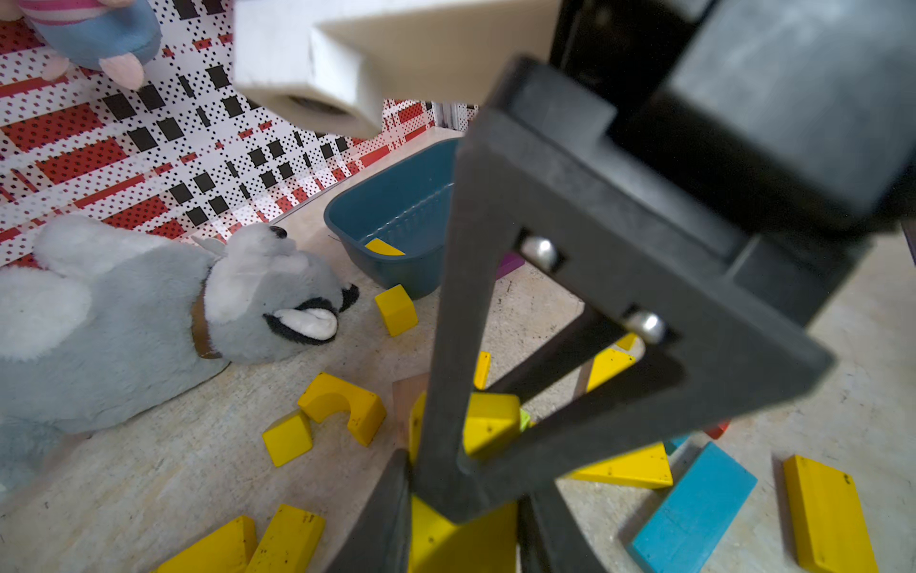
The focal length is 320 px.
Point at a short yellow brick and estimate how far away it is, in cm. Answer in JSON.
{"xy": [396, 305], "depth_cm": 30.6}
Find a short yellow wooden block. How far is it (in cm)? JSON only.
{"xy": [329, 397], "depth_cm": 25.5}
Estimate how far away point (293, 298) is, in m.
0.254
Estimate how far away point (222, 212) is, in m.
0.478
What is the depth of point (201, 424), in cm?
27.3
